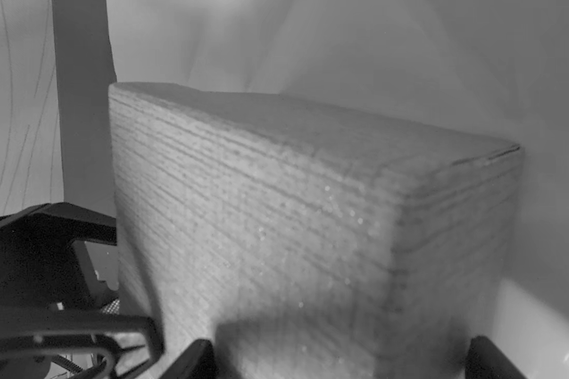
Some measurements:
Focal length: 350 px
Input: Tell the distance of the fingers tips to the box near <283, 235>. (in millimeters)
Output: 41mm.
